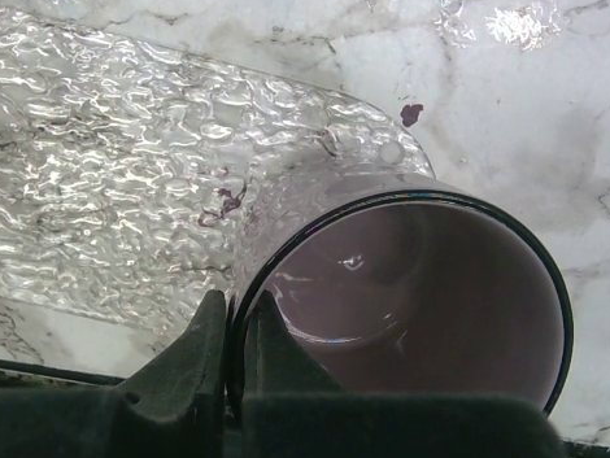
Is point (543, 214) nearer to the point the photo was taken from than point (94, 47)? No
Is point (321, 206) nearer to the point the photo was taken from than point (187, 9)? Yes
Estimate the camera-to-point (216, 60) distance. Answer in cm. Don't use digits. Nineteen centimetres
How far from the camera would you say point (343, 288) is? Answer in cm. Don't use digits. Twenty-one centimetres
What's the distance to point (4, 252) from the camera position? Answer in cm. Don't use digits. Twenty centimetres
